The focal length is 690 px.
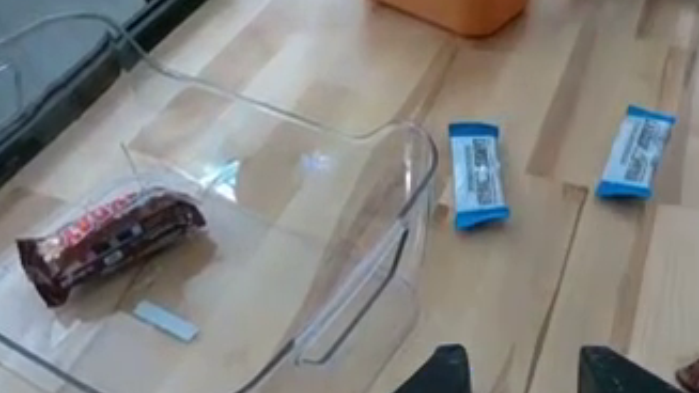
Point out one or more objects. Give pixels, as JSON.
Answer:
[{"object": "clear bin", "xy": [317, 300]}]

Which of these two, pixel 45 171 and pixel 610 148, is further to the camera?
pixel 45 171

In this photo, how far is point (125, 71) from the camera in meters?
0.568

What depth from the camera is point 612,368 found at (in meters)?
0.090

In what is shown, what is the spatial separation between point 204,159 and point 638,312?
29.7 cm

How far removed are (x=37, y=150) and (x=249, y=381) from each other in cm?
25.1

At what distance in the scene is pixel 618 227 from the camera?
1.310 ft

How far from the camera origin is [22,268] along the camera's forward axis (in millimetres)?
400

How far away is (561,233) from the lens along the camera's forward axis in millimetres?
402

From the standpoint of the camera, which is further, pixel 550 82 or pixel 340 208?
pixel 550 82

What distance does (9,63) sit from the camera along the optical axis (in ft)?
1.346

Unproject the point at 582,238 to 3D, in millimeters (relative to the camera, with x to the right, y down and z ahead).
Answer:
(139, 24, 397)

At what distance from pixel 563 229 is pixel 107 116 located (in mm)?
331

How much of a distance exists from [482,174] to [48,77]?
1.056ft

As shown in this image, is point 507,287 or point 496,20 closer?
point 507,287

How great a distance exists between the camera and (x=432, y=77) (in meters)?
0.529

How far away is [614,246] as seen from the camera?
0.390 metres

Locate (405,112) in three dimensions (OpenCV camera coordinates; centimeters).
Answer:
(4.1, -6.0, 50.2)
